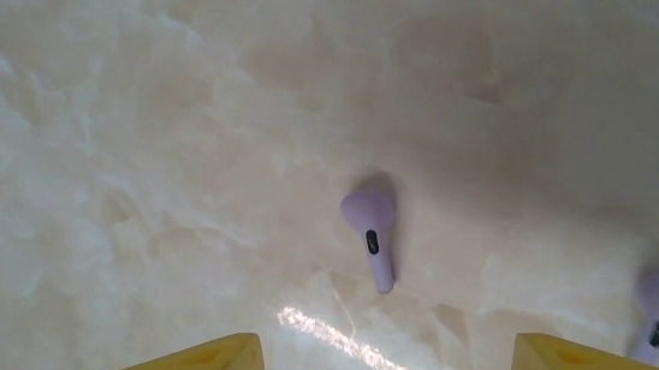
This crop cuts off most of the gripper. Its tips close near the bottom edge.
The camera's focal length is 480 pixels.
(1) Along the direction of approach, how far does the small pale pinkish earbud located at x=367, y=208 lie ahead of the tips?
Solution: 5.9 cm
